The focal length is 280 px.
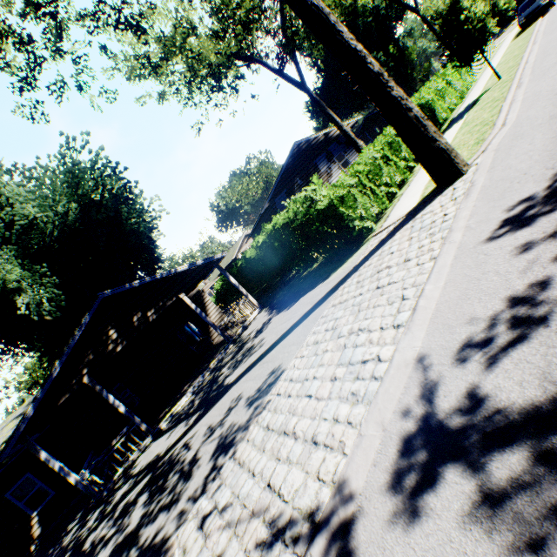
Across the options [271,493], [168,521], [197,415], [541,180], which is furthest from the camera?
[197,415]

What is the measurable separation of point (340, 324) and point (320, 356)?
0.91 metres

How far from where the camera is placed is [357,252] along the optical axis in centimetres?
987

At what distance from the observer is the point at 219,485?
5.04 meters

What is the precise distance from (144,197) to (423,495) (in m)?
34.9

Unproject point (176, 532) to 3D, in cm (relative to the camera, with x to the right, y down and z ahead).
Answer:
(-183, 454, 498)

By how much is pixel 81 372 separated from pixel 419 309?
12.4 meters

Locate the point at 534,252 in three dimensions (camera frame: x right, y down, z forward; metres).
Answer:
(3.32, -0.33, 3.61)

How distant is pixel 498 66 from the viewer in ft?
57.2

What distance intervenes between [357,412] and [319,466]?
819mm

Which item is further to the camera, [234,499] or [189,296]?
[189,296]

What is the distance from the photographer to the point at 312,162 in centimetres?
2450

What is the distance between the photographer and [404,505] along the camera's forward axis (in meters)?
2.49

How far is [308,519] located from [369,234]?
9.11 meters

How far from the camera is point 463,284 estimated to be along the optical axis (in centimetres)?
420

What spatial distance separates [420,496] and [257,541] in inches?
86.5

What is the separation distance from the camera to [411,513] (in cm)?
241

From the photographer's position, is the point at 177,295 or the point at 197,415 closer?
the point at 197,415

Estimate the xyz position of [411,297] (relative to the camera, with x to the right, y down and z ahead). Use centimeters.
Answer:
(236, 33, 496)

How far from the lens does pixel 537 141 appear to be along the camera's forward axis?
5926 millimetres

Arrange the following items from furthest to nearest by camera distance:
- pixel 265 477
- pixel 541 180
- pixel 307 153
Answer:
pixel 307 153 → pixel 541 180 → pixel 265 477

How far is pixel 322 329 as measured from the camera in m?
6.91

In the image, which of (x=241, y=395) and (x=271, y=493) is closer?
(x=271, y=493)
